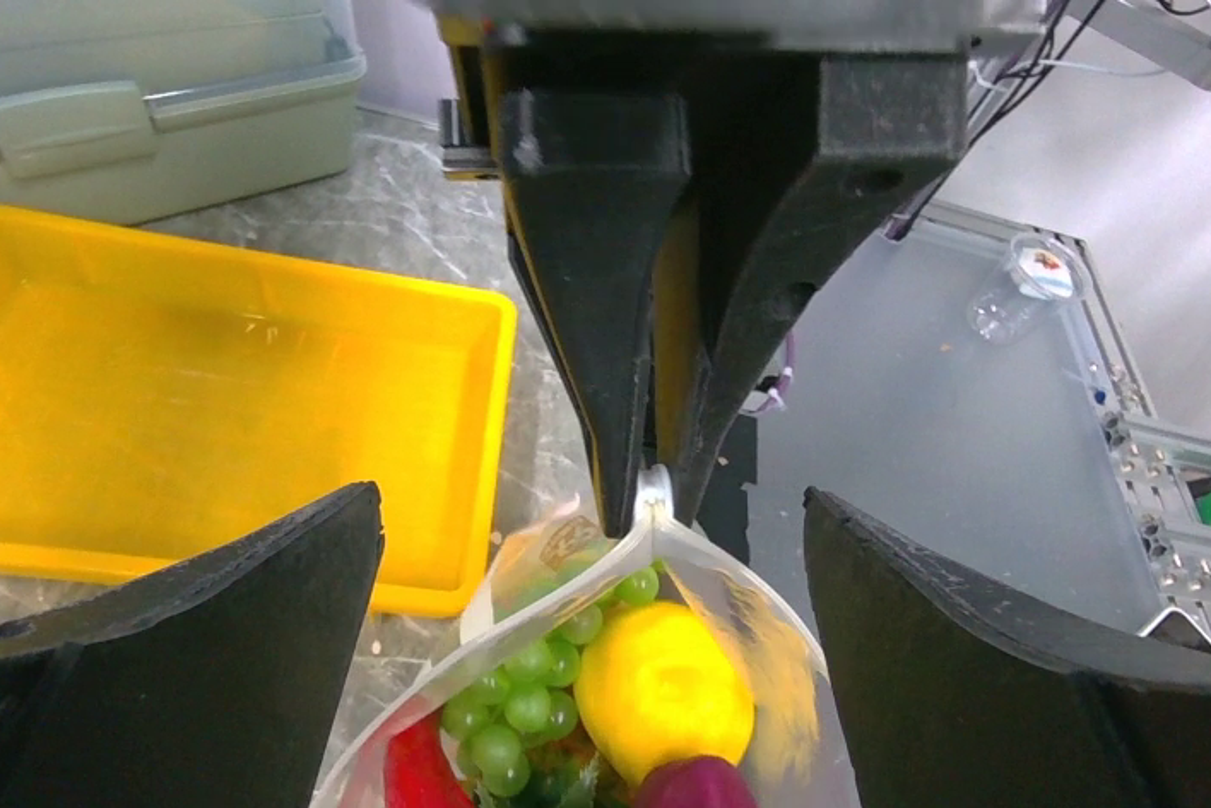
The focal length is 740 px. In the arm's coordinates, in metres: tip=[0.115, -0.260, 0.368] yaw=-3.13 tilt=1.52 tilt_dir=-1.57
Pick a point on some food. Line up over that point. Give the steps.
Food: at (666, 685)
Spot straight below the gripper: (505, 707)
Error right in the picture ≈ 0.055 m
Error up in the picture ≈ 0.005 m
Picture right, in the arm's axes = (cos(yaw), sin(yaw)) = (cos(-3.13), sin(-3.13)) = (-1.000, -0.012)
Picture up, in the arm's axes = (-sin(yaw), cos(yaw)) = (0.012, -1.000)
Move = error right × picture right + error up × picture up = 0.055 × (-1.000, -0.012) + 0.005 × (0.012, -1.000) = (-0.055, -0.006) m
Target = tip + move = (0.115, -0.260) + (-0.055, -0.006) = (0.060, -0.266) m
Distance to move = √((-0.055)² + (-0.006)²) = 0.055 m
Already lined up (within 0.02 m)? 0.055 ≥ 0.02, so no
